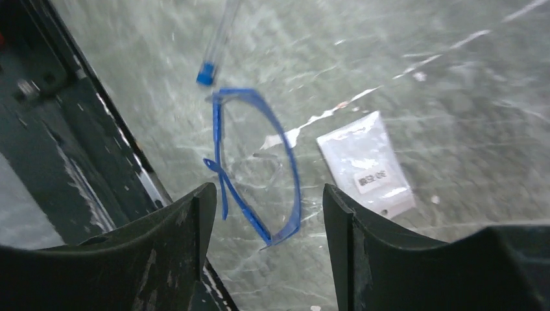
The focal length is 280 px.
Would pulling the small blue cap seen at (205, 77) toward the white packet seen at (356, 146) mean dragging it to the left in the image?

no

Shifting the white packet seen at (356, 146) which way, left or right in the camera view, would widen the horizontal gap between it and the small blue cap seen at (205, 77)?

right

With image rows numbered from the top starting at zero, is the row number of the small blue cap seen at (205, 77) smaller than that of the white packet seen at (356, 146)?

yes

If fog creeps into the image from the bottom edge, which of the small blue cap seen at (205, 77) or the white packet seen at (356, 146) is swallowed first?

the white packet

